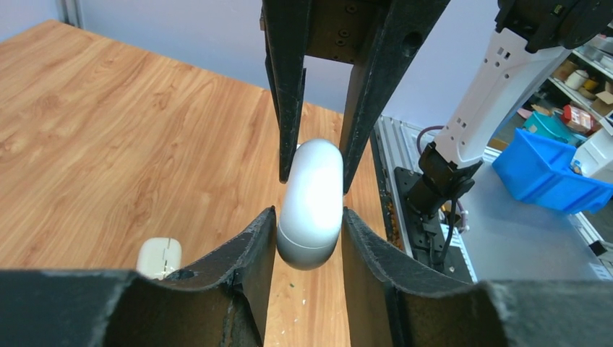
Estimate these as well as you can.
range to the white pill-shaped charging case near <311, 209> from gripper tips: 1.5 in.
